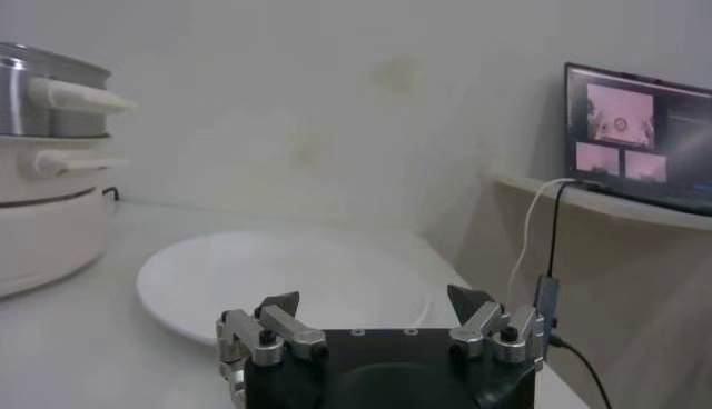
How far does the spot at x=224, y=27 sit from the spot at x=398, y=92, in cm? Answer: 35.0 centimeters
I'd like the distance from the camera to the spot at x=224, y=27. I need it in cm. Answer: 68.4 centimeters
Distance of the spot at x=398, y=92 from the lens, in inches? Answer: 28.6 inches
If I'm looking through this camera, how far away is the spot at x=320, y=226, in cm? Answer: 75.7 centimeters
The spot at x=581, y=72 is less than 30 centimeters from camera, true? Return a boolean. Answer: false
